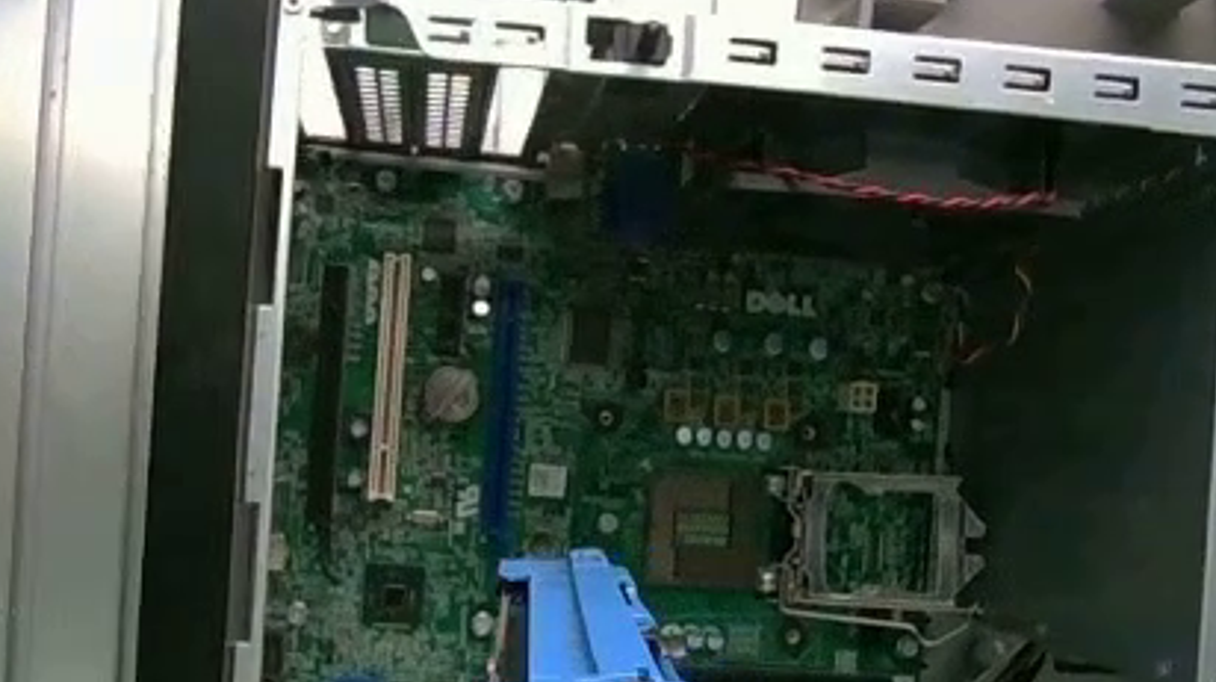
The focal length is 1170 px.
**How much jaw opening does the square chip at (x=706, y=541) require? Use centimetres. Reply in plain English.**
To fit around the square chip at (x=706, y=541), the fingers should spread 4.3cm.

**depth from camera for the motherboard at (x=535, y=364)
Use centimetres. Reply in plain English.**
Judging by eye, the motherboard at (x=535, y=364) is 41.8cm from the camera.

